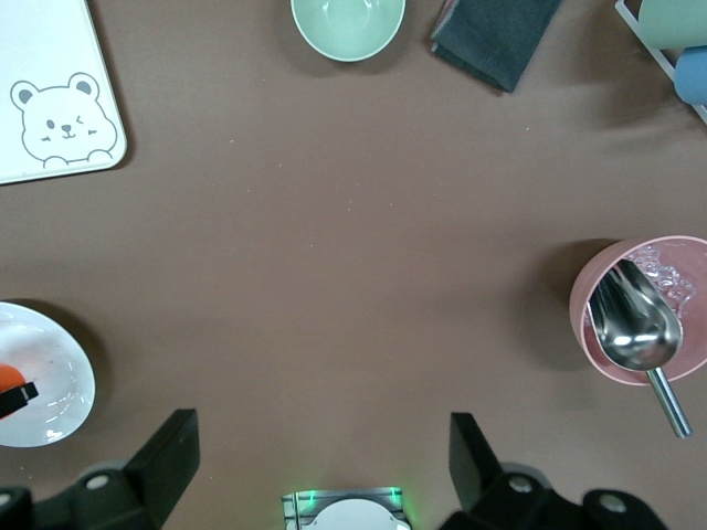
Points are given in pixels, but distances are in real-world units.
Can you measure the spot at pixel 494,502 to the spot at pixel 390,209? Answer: ~19.1 inches
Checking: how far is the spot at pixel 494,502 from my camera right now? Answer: ~3.9 inches
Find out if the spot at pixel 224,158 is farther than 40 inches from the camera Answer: no
